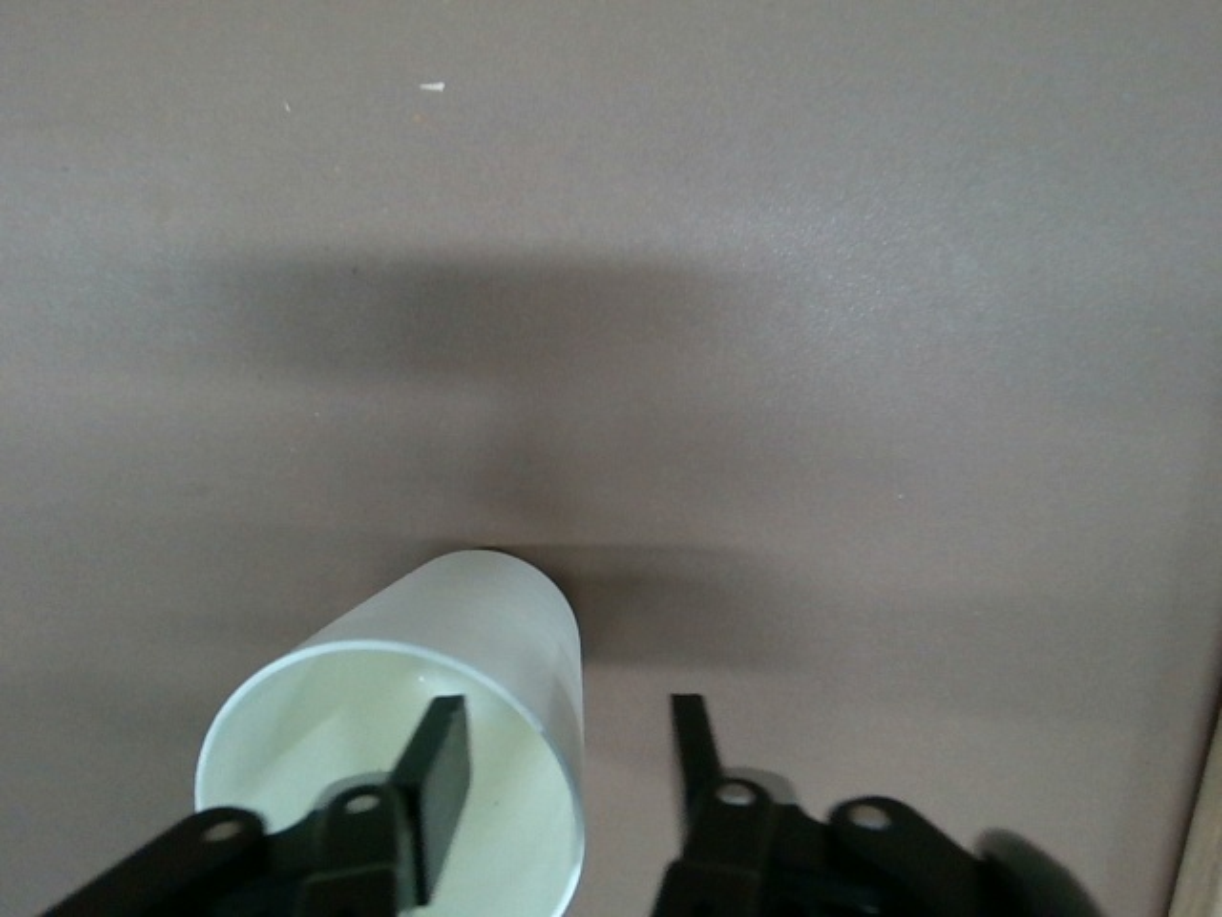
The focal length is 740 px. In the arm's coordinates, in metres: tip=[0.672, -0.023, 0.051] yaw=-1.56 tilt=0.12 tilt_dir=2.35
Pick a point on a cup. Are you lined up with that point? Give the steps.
Cup: pixel (472, 625)
Spot straight below the gripper: (580, 676)
Gap right in the picture ≈ -0.017 m
Gap up in the picture ≈ 0.030 m
Picture right, in the arm's axes = (cos(yaw), sin(yaw)) = (cos(-1.56), sin(-1.56)) = (0.011, -1.000)
Picture up, in the arm's axes = (-sin(yaw), cos(yaw)) = (1.000, 0.011)
Move = gap right × picture right + gap up × picture up = -0.017 × (0.011, -1.000) + 0.030 × (1.000, 0.011) = (0.030, 0.017) m
New position = tip + move = (0.672, -0.023) + (0.030, 0.017) = (0.702, -0.006) m
Distance to move = √(0.030² + 0.017²) = 0.034 m
Lined up (within 0.02 m)? 0.034 ≥ 0.02, so no
